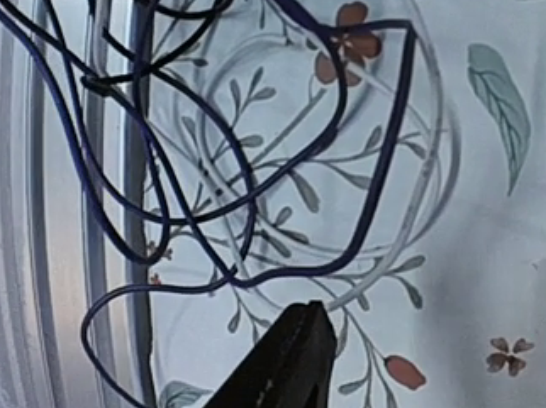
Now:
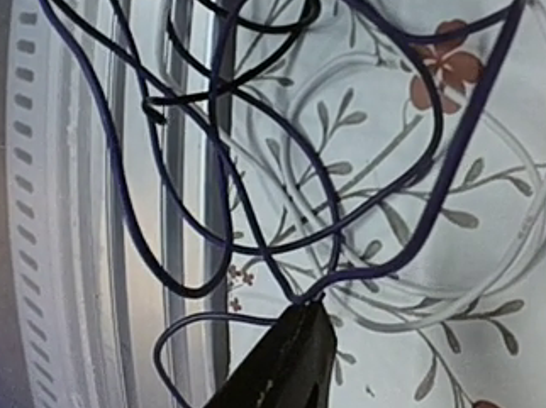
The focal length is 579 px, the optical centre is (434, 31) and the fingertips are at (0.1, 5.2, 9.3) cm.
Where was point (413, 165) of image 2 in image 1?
[319, 135]
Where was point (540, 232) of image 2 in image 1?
[436, 192]
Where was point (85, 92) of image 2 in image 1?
[6, 81]
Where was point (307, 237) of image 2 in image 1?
[222, 208]
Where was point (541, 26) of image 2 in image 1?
[433, 6]
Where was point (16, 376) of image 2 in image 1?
out of view
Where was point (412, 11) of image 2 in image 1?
out of view
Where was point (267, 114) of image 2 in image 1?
[184, 93]
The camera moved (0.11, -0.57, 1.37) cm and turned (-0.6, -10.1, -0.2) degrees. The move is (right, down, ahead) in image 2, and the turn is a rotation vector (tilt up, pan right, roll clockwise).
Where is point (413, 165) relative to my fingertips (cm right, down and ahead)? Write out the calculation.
Same point in image 1: (319, 135)
Lens distortion: small
Without the rotation = (319, 135) rotated by (0.6, 10.1, 0.2) degrees = (422, 127)
Disparity in y = 127 - 165 = -38 px
Pixels from centre = 127 - 31 = 96 px
Depth = (focal length * move down - pixels from centre * move ahead) / disparity = (579 * (-0.57) - 96 * 1.37) / (-38) = (-330.03 - 131.52) / (-38) = -461.55 / (-38) = 12.1 cm
Right of the camera = (x - centre x) * depth / focal length = (413 - 434) * 12.1 / 579 = -0.4 cm
Down from the camera = (y - centre y) * depth / focal length = (165 - 31) * 12.1 / 579 = 2.8 cm
From the fingertips = (right, down, depth) - fingertips = (-0.4, 2.8, 12.1) - (0.1, 5.2, 9.3) = (-0.5, -2.4, 2.8) cm
Would the fingertips close on that exact spot? no
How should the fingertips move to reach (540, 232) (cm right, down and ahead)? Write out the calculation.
Same point in image 1: (436, 192)
Lens distortion: too large to triangulate
Depth ≈ 10.7 cm
Right of the camera ≈ 2.1 cm
Down from the camera ≈ 3.9 cm
From the fingertips = (right, down, depth) - fingertips = (2.1, 3.9, 10.7) - (0.1, 5.2, 9.3) = (2.0, -1.3, 1.4) cm
Would the fingertips close on that exact spot? no
